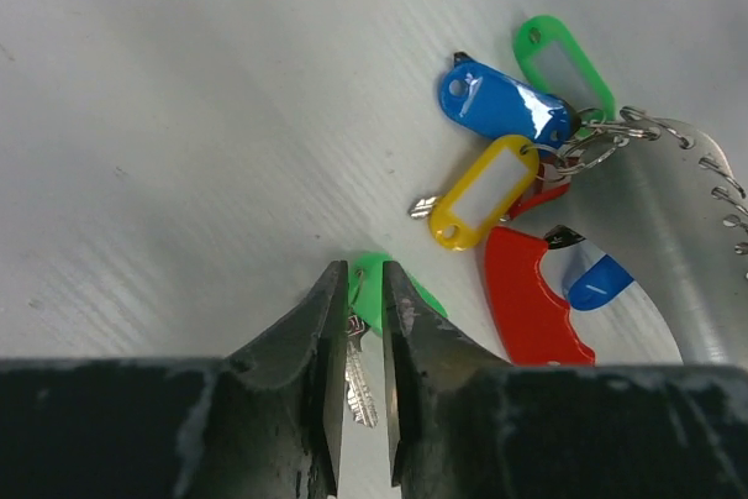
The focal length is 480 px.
[request] Looking at this image, which object is closer to the gripper's fingertips: the green tag at pixel (553, 63) or the yellow tag at pixel (501, 174)?
1: the green tag 2: the yellow tag
[reply] 2
[request] To get to the yellow tag at pixel (501, 174), what vertical direction in the photo does the blue tag at pixel (482, 98) need to move in?
1: down 2: up
[reply] 1
[request] Tell me: right or left, which direction moves the gripper away from the blue tag at pixel (482, 98)?
1: left 2: right
[reply] 1
[request] Assess: does a 0.95 in forward motion of the gripper leave the fingertips short of the blue tag at pixel (482, 98)?
1: No 2: Yes
[reply] 2
